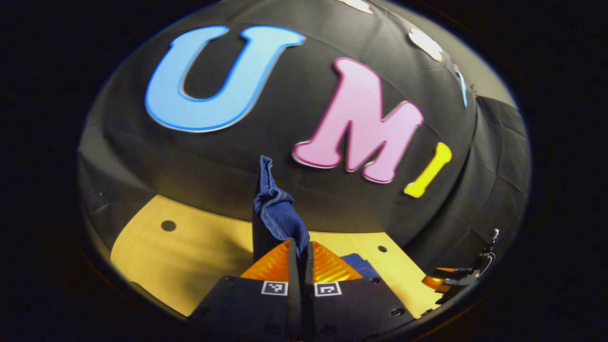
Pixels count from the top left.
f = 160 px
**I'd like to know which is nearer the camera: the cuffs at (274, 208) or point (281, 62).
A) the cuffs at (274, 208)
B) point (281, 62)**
A

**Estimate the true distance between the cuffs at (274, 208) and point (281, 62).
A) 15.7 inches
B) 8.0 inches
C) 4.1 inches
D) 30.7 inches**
A

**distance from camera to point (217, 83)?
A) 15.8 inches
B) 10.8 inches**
B

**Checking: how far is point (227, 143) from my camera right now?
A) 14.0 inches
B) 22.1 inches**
A

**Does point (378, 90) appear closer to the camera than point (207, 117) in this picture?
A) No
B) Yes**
A

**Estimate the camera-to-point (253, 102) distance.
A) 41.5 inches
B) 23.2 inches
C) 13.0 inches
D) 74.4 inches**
C

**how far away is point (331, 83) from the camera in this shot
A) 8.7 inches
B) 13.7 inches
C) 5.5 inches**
B

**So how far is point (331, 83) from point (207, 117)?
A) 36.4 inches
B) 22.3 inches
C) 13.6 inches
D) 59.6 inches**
C

